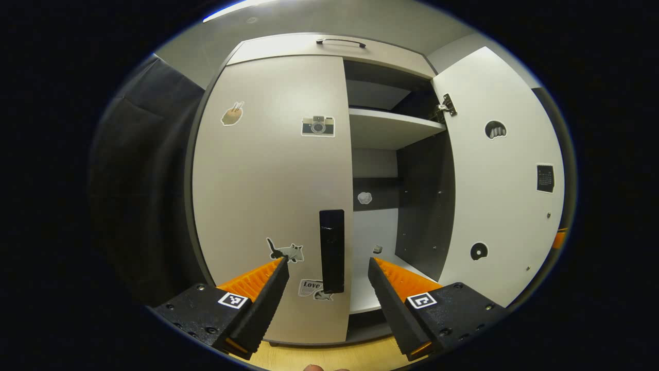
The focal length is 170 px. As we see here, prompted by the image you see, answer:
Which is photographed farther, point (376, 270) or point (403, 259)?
point (403, 259)

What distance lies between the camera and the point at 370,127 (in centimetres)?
33.9

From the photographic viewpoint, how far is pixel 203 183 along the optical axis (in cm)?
20.6

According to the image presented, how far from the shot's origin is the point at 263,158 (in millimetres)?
218

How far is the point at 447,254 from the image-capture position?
0.948 feet

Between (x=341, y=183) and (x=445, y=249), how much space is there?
12.77 inches

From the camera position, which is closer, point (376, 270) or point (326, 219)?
point (376, 270)

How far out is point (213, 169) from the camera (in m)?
0.208

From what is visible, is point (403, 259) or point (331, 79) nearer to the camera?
point (331, 79)

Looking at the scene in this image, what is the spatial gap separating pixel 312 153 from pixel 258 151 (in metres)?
0.078

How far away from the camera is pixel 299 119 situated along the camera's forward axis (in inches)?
8.76

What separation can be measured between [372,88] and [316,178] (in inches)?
15.34

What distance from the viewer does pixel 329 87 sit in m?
0.227

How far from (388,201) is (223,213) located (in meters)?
0.534

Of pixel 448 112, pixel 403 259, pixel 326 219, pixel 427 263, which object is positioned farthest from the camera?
pixel 403 259

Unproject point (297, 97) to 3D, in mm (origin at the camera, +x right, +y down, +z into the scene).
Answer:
(-50, -165, 222)

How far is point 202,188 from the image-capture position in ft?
0.674

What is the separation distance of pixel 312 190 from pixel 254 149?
0.110m

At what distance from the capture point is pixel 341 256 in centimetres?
19.3

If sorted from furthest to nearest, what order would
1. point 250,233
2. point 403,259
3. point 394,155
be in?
point 394,155, point 403,259, point 250,233

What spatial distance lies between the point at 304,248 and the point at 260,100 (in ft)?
0.894

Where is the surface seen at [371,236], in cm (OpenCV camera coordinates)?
(16.2, 20.3, 58.2)

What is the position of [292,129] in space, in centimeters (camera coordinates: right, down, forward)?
(-5.3, -9.7, 22.1)
